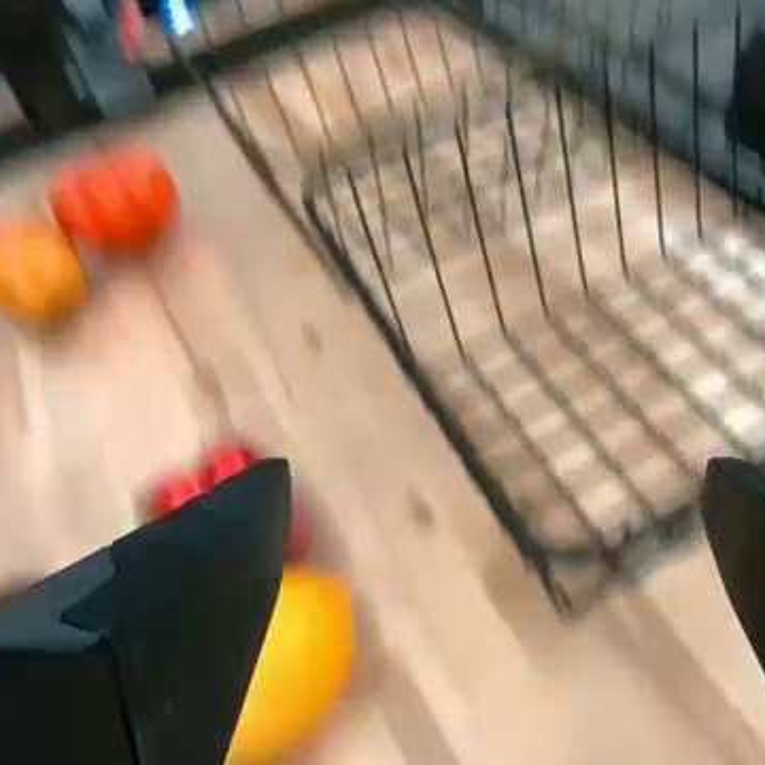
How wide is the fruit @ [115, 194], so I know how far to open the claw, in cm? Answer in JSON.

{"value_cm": 7.8}

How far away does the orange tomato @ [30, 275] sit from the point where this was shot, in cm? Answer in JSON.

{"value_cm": 43.2}

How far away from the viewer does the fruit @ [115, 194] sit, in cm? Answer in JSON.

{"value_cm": 45.8}

